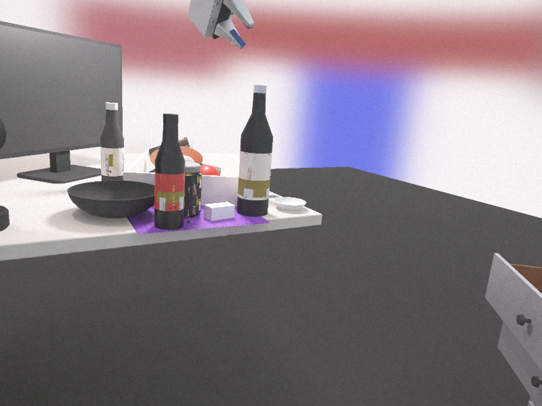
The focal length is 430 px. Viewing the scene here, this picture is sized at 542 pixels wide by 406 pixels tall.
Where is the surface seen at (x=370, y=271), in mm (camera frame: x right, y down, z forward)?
(664, 453, 2860)

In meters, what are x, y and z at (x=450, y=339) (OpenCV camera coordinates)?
(0.872, 0.662, 2.087)

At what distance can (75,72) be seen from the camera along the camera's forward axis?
128.8 cm

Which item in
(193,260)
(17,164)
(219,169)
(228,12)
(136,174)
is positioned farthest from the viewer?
(193,260)

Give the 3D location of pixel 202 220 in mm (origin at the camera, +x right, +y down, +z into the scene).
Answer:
(-152, 39, 960)

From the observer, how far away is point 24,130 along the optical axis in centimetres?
114.9

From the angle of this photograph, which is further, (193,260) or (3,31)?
(193,260)

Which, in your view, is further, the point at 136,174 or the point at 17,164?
the point at 17,164

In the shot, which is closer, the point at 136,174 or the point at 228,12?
the point at 228,12

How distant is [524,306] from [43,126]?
138.1 cm

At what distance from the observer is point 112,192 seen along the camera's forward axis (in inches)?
40.68

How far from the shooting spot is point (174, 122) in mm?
843

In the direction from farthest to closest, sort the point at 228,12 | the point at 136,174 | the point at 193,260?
the point at 193,260, the point at 136,174, the point at 228,12

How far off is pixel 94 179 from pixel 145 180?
31.5 centimetres

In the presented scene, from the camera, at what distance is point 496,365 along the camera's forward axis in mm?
1898

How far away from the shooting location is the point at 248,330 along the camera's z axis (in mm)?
2033

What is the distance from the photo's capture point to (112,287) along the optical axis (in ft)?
7.733

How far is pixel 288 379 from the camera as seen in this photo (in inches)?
66.94

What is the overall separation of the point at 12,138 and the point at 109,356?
1.025m

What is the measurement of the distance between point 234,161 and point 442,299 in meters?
1.691

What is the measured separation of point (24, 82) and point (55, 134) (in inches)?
6.79

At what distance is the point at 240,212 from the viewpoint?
1025mm

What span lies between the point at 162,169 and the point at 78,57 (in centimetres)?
68.2
